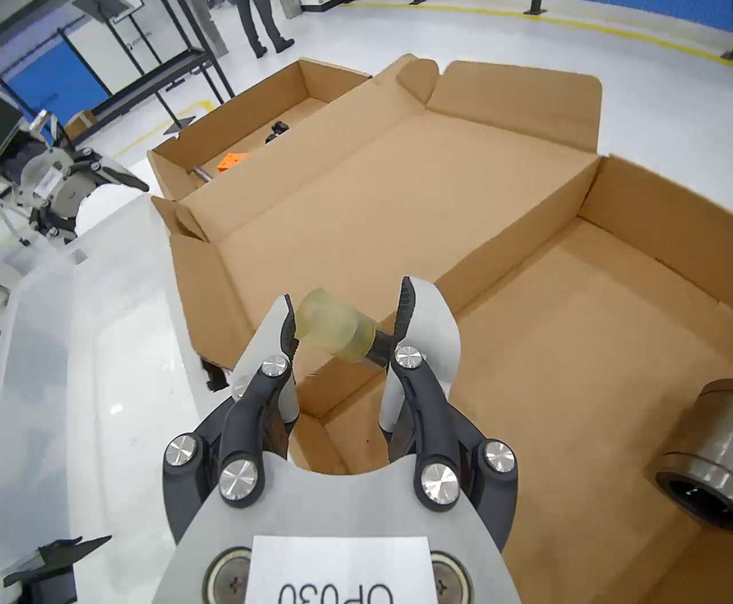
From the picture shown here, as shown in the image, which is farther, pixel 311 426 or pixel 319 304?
pixel 311 426

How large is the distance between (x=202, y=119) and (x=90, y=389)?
0.441 m

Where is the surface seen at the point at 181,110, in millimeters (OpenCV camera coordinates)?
(-1693, -1964, 2777)

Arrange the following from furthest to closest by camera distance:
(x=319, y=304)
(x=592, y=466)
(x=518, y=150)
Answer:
1. (x=518, y=150)
2. (x=592, y=466)
3. (x=319, y=304)

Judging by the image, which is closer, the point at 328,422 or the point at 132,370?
the point at 328,422

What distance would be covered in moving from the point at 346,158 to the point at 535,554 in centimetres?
36.8

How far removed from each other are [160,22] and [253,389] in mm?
4930

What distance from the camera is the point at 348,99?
0.344 meters

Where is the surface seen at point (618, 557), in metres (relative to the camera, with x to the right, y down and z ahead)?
(0.155, 0.144, 0.135)

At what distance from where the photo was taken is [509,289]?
0.229 meters

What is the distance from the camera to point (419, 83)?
0.312m

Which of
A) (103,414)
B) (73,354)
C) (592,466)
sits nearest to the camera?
(592,466)

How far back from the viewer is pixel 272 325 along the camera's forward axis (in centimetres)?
11.2

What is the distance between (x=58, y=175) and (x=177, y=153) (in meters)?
0.205

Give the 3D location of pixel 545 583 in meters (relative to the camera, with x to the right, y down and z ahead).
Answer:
(0.114, 0.159, 0.141)

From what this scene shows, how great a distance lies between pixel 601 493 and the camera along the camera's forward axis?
152mm

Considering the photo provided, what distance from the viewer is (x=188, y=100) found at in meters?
2.870

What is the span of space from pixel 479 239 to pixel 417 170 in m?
0.107

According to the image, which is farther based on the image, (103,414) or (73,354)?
(73,354)

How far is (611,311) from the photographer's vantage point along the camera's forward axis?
0.650ft

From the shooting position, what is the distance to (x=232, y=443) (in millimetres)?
67

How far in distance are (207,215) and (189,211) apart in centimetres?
2.3

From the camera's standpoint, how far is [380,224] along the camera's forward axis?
0.231 meters
